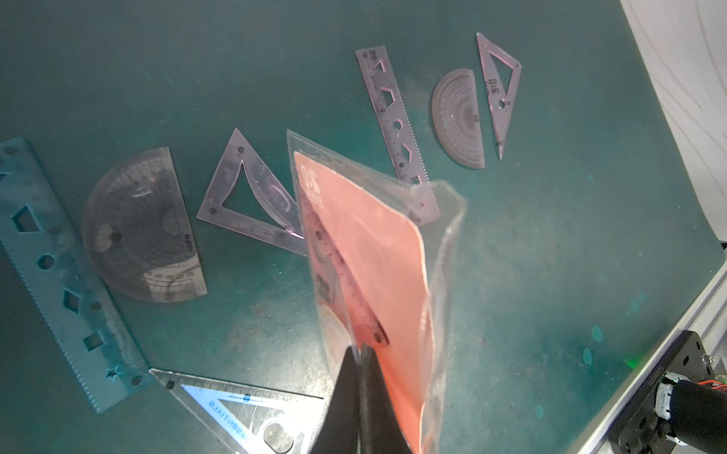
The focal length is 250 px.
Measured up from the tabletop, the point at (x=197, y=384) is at 0.0 centimeters.
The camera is 19.9 centimeters above the tabletop.
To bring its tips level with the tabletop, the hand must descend 10.4 centimeters.
